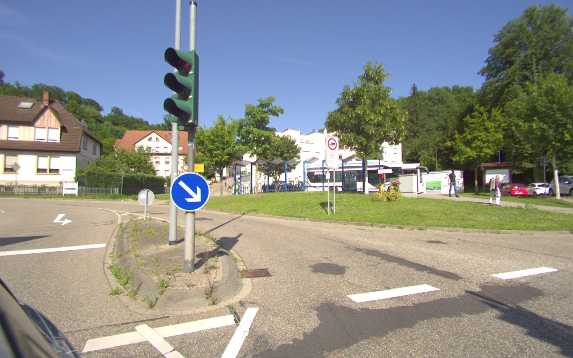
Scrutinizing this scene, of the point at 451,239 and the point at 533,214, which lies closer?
the point at 451,239

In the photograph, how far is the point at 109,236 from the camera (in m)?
9.20

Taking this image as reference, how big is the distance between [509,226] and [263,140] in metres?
15.3

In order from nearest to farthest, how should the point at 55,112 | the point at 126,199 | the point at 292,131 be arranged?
the point at 126,199
the point at 55,112
the point at 292,131

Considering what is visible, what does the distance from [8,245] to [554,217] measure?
1818cm

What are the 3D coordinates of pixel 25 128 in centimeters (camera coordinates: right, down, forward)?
(-2731, -511, 3174)

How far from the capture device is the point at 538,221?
11065mm

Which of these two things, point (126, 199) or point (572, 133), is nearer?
point (572, 133)

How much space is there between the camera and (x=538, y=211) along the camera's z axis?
1354cm

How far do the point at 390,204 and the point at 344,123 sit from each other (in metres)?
5.78

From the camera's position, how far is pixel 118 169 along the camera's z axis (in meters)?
34.6

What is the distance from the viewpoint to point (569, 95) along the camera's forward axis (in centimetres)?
1726

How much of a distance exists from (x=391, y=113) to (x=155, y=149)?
6337cm

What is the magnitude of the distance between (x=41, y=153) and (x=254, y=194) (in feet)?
82.3

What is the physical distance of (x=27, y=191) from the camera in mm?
29758

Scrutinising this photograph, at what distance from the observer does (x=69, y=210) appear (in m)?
18.0

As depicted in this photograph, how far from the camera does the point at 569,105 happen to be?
16982 millimetres

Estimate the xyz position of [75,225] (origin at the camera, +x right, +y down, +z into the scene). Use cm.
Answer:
(-823, 182, 1188)

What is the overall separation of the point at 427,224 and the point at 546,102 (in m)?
15.4

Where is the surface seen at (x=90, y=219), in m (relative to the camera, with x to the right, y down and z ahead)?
(-8.89, 1.87, 13.86)

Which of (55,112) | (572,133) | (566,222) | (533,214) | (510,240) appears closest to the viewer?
(510,240)

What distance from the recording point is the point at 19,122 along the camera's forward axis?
3130cm

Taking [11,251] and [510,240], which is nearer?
[11,251]
